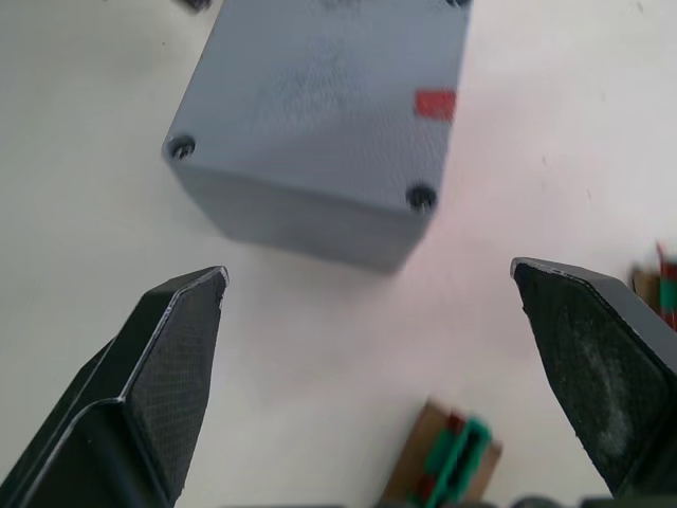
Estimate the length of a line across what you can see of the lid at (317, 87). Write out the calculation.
Real size ~ 7.0 cm
Opposite edges: (197, 67), (453, 110)
Apparent size = sqrt((453 - 197)**2 + (110 - 67)**2) = 260 px
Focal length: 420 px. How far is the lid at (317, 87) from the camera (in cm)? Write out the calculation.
Depth = focal length * real size / apparent size = 420 * 7.0 / 260 = 11.3 cm
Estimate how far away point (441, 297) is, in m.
0.148
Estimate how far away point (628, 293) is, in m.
0.073
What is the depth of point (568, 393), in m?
0.077
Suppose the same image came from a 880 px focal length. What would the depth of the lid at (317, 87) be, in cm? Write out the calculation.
Depth = focal length * real size / apparent size = 880 * 7.0 / 260 = 23.7 cm
